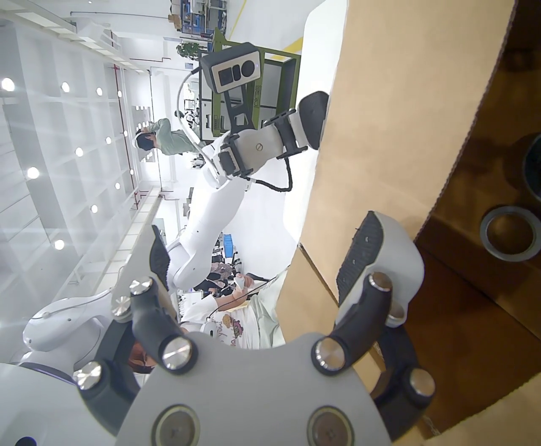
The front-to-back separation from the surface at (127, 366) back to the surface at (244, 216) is 3.71 m.
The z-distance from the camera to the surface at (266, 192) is 2.69 m.
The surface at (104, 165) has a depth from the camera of 5.41 m.
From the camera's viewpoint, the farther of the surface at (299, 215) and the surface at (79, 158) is the surface at (79, 158).
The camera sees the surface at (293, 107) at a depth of 1.58 m.
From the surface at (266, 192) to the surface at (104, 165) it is 5.29 m.
